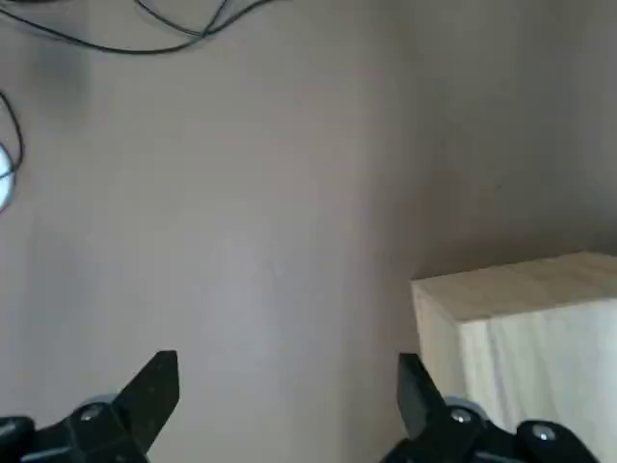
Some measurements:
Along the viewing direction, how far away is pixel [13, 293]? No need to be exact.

0.60 meters

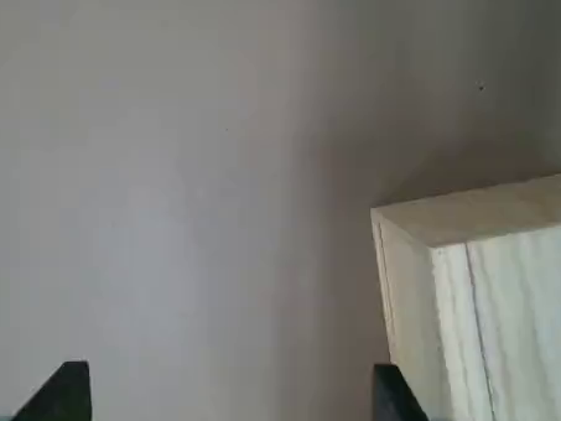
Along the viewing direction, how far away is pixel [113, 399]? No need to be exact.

0.60 meters

